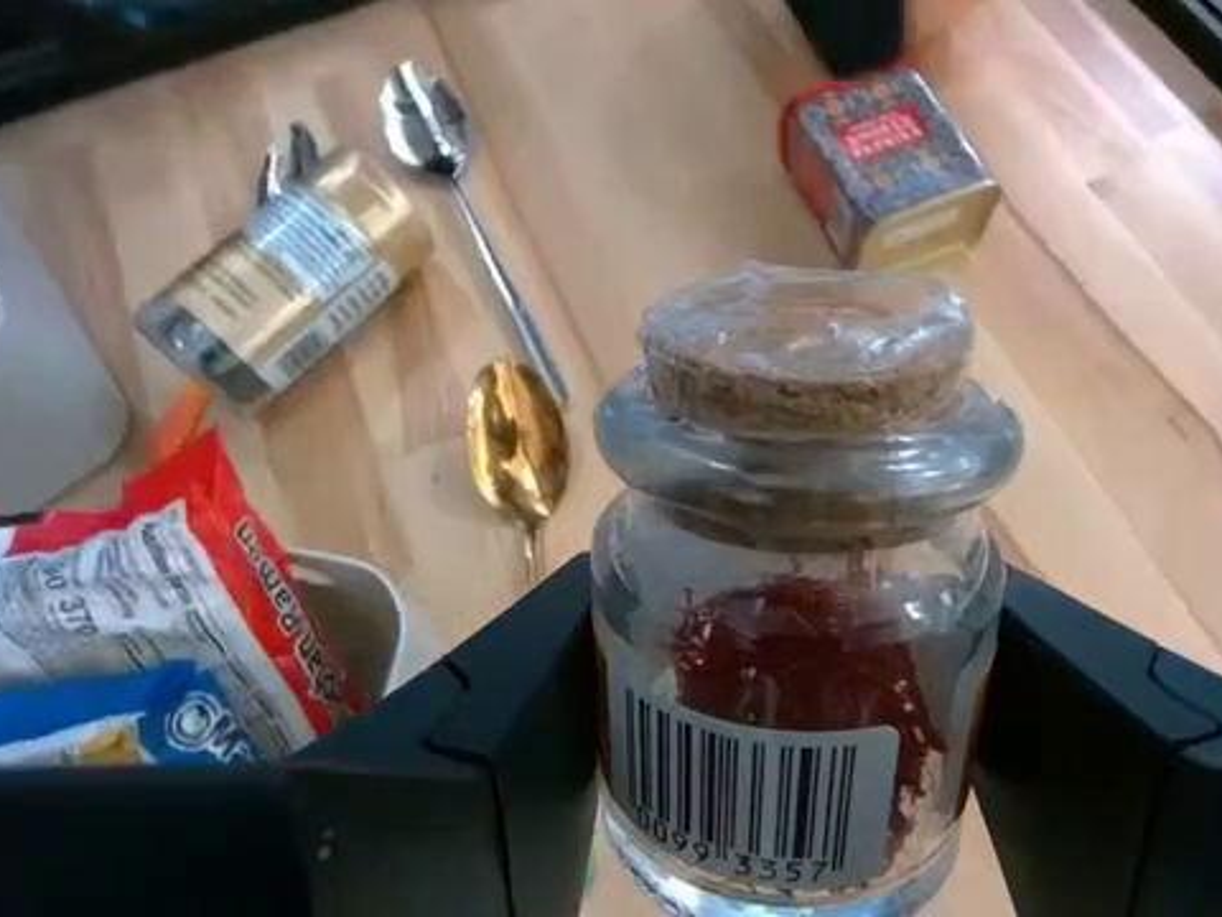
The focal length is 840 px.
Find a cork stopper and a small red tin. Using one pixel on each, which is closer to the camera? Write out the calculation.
Cork stopper: at (813, 388), depth ~ 6.0 cm
Small red tin: at (884, 166), depth ~ 34.8 cm
Compare the depths: 6.0 < 34.8
Closer to the camera: cork stopper
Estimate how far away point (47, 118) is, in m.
0.438
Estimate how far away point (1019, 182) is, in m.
0.400
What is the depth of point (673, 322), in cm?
7.0
